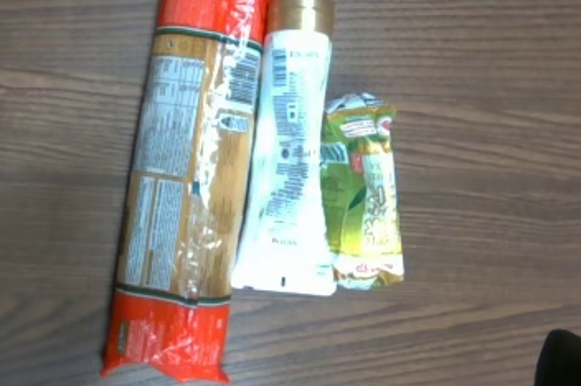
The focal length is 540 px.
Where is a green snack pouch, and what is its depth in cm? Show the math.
Pixel: (360, 195)
Endpoints: (355, 94), (365, 288)
Apparent span = sqrt((365 - 355)^2 + (288 - 94)^2) = 194 px
Real span ≈ 13.9 cm
Depth = focal length * real span / apparent span = 540 * 13.9 / 194 = 38.7 cm
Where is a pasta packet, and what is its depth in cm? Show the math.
Pixel: (169, 324)
Endpoints: (133, 159), (246, 175)
Apparent span = sqrt((246 - 133)^2 + (175 - 159)^2) = 114 px
Real span ≈ 7.9 cm
Depth = focal length * real span / apparent span = 540 * 7.9 / 114 = 37.4 cm
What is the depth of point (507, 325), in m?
0.449
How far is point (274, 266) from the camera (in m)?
0.384
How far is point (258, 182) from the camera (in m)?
0.380
